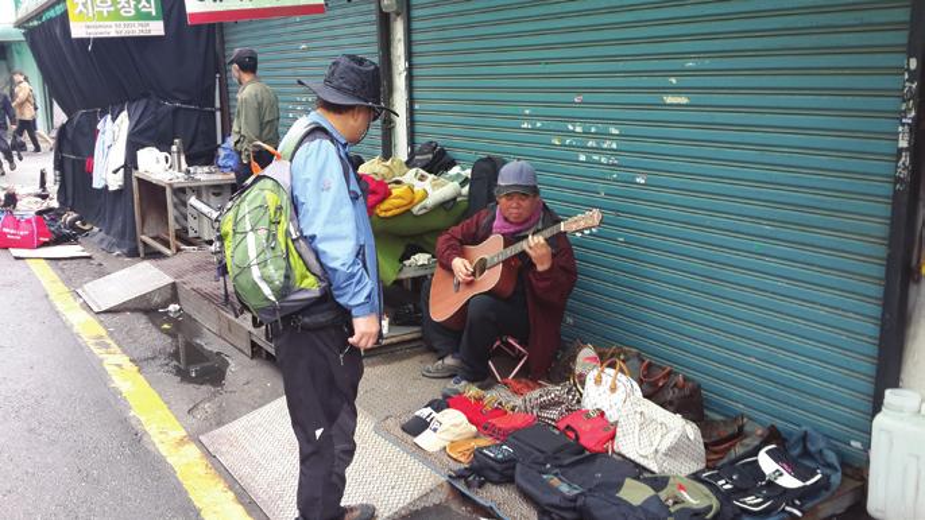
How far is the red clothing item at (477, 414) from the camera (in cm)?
414.5
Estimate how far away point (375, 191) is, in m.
5.125
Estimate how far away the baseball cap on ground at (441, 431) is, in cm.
391.2
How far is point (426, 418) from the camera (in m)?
4.074
